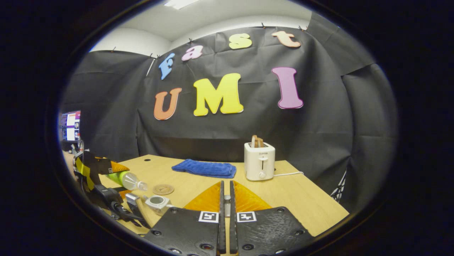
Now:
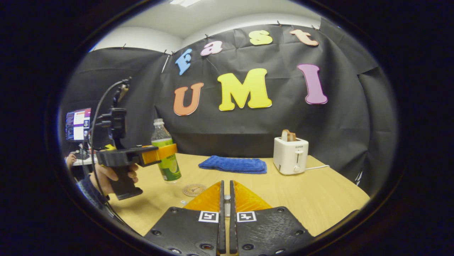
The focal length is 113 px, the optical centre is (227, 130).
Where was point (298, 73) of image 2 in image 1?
[273, 77]
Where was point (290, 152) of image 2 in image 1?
[255, 158]
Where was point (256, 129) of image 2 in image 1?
[227, 134]
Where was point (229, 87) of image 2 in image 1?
[204, 93]
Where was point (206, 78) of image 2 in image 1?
[184, 83]
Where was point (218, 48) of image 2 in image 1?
[198, 53]
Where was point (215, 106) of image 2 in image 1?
[191, 111]
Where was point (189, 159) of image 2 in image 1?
[165, 162]
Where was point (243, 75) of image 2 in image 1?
[217, 81]
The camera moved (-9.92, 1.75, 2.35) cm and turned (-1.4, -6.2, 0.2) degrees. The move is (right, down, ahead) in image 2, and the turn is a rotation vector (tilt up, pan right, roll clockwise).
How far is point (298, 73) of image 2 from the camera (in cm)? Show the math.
In image 1: (273, 77)
Lens distortion: too large to triangulate
Depth by eye: about 51.9 cm
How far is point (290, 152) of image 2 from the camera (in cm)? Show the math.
In image 1: (255, 158)
Lens distortion: too large to triangulate
Depth by eye: about 39.9 cm
